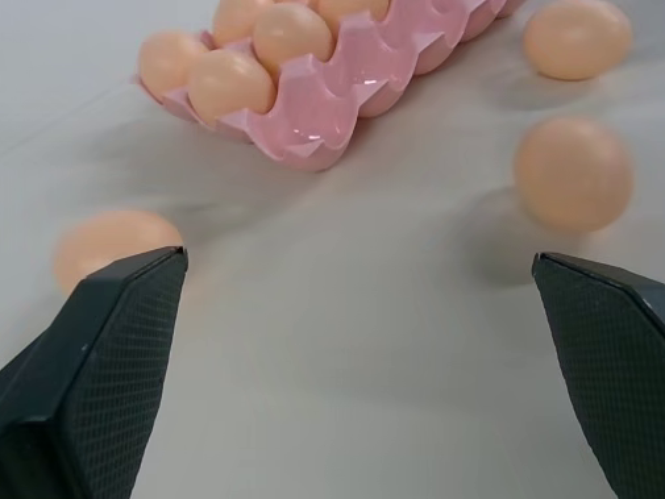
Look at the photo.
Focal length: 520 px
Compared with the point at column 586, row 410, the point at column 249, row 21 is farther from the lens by 17.8 cm.
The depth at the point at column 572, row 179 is 16.8 cm.
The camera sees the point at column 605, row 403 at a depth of 7.9 cm.
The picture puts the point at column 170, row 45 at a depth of 24.5 cm.
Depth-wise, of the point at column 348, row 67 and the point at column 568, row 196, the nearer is the point at column 568, row 196.
